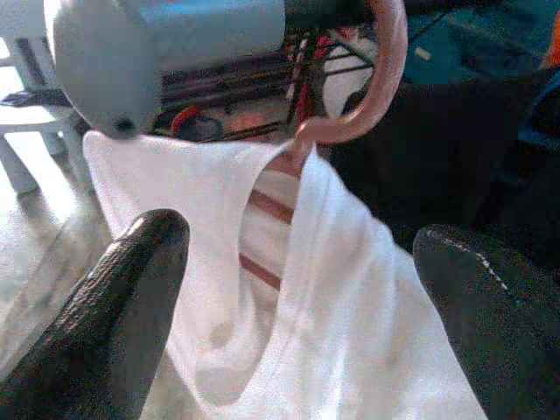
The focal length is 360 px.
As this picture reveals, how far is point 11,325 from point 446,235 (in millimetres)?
1101

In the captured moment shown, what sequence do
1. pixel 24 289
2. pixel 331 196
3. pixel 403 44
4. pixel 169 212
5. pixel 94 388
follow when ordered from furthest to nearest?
pixel 24 289 → pixel 331 196 → pixel 403 44 → pixel 169 212 → pixel 94 388

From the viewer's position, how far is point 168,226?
0.086 meters

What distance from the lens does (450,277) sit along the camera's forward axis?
0.086 m

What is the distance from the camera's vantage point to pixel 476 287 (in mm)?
76

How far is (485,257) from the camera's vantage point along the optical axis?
7.4 centimetres

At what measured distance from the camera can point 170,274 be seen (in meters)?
0.085

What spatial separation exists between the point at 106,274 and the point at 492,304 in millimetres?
75

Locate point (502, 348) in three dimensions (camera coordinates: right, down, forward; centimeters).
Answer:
(4.2, 2.7, 6.8)

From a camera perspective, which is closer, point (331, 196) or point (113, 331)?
point (113, 331)

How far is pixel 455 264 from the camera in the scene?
84 mm

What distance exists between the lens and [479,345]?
0.076m

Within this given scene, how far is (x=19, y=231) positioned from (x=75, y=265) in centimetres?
25.1

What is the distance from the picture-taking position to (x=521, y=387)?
0.064m

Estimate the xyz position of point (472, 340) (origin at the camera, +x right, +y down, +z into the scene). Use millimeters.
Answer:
(41, 29, 78)

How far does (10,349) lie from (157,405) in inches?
15.58

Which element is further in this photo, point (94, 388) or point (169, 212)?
point (169, 212)

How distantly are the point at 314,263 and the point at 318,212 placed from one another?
2.5 centimetres

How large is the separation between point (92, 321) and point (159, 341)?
1.00 inches

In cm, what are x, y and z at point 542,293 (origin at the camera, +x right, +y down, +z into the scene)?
(4.7, 1.5, 6.5)

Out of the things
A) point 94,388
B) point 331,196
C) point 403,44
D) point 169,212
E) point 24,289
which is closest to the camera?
point 94,388

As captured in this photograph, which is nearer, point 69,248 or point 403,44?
point 403,44

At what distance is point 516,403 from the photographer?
0.214ft
